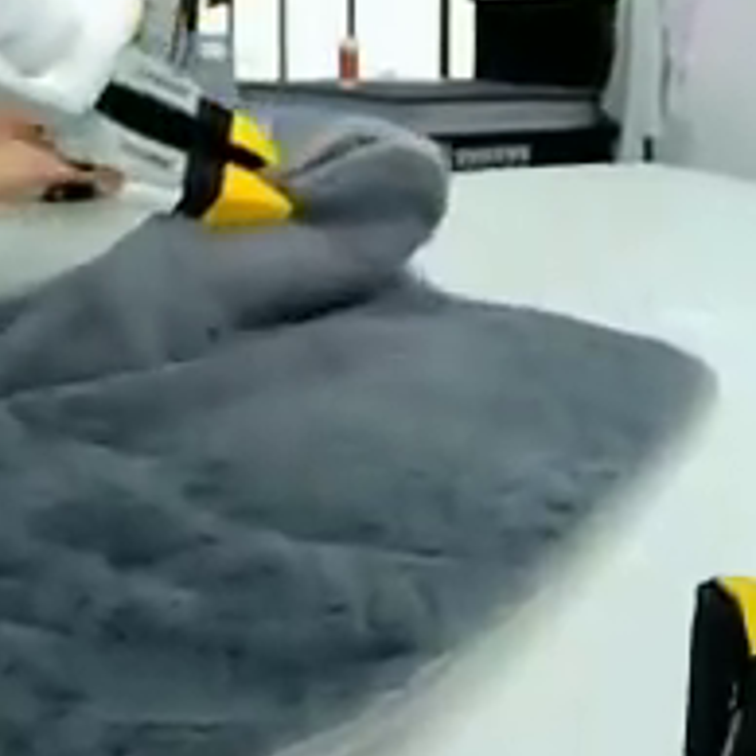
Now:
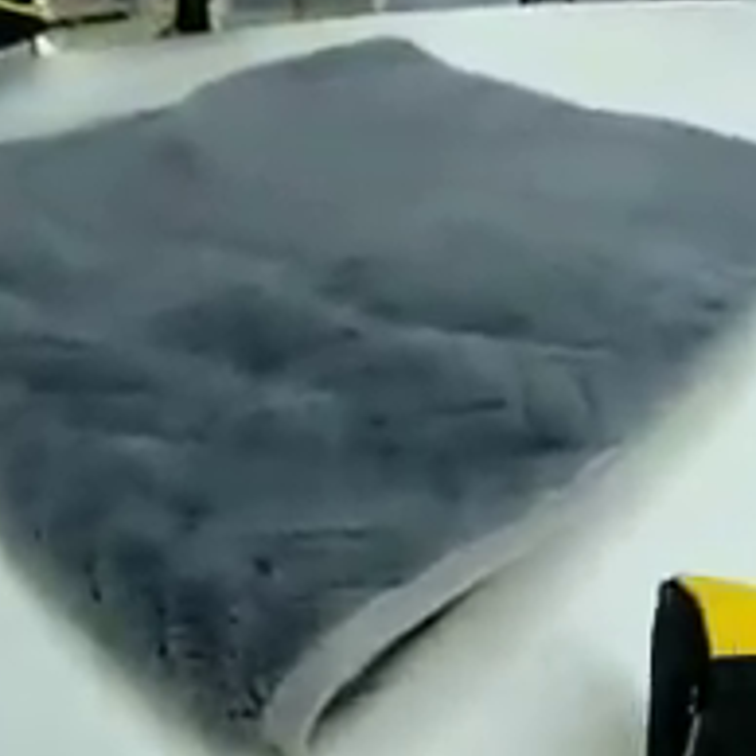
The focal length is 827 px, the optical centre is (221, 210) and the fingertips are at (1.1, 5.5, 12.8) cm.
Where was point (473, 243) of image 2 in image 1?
[337, 445]
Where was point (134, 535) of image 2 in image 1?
[3, 718]
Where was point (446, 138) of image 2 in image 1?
[317, 332]
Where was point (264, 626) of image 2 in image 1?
out of view
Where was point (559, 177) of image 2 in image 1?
[425, 373]
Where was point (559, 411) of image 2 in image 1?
[401, 618]
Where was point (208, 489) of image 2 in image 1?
[73, 677]
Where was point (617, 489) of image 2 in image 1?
[449, 690]
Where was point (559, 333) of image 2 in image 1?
[409, 539]
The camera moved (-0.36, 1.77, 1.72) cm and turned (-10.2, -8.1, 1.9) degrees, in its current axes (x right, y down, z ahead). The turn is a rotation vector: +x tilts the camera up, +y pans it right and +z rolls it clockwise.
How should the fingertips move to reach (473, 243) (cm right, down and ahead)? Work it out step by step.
Match in image 1: (337, 445)
Lens distortion: too large to triangulate
Depth by eye: about 26.1 cm
Right of the camera: about 8.2 cm
Down from the camera: about 1.1 cm
From the fingertips = (right, down, depth) - fingertips = (8.2, 1.1, 26.1) - (1.1, 5.5, 12.8) = (7.1, -4.4, 13.3) cm
Would closing now pinch that exact spot? no
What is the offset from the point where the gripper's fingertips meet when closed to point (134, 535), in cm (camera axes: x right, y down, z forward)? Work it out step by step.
Match in image 1: (3, 718)
Lens distortion: too large to triangulate
Depth by eye: about 14.8 cm
Right of the camera: about -1.7 cm
Down from the camera: about 6.2 cm
From the fingertips = (right, down, depth) - fingertips = (-1.7, 6.2, 14.8) - (1.1, 5.5, 12.8) = (-2.8, 0.7, 2.0) cm
Would closing now pinch that exact spot? no
